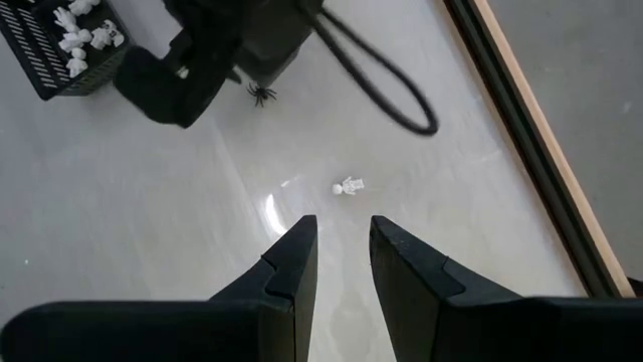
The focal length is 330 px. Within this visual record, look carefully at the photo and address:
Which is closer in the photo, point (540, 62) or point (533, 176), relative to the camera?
point (533, 176)

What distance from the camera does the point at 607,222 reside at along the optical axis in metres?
1.125

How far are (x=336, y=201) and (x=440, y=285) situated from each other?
0.993 ft

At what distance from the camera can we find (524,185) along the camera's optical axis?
1.158 ft

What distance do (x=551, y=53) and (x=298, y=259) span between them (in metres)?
1.436

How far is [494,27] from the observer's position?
35.0cm

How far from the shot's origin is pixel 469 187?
14.06 inches

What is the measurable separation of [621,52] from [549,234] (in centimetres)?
124.2

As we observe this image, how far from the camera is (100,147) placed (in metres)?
0.389

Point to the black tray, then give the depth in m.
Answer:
(55,60), 0.377 m

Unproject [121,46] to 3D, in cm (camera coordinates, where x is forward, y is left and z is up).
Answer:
(33.8, 20.5, 14.0)

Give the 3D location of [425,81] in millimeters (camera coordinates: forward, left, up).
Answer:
(364, -119, 110)

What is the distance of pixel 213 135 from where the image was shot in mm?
379

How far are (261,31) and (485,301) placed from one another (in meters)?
0.172

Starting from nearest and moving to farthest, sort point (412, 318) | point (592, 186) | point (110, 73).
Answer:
point (412, 318) → point (110, 73) → point (592, 186)

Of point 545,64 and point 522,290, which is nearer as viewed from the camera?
point 522,290

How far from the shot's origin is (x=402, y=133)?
364 mm

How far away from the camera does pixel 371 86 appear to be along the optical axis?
1.199 ft
